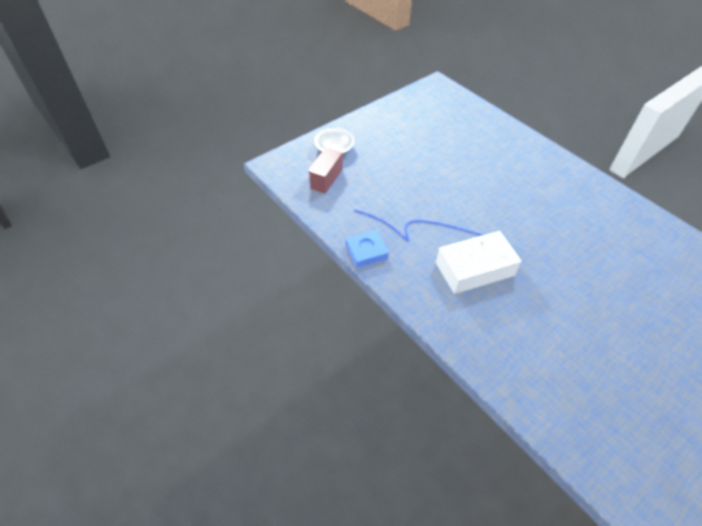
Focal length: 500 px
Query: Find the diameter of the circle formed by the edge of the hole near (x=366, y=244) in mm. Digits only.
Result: 31
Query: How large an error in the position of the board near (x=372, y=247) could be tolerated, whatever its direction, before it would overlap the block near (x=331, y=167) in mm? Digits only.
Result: 152
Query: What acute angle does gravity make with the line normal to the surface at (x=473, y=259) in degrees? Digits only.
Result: 0
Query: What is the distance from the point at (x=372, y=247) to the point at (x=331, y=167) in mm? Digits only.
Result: 212
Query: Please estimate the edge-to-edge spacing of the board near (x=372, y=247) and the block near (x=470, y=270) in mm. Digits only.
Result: 93
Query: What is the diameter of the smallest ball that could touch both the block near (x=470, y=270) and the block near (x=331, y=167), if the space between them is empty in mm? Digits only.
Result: 292
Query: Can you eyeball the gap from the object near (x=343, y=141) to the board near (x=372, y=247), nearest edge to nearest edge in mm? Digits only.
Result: 240
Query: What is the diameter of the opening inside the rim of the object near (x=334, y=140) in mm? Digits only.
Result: 83
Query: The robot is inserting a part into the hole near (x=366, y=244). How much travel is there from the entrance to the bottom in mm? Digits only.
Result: 5
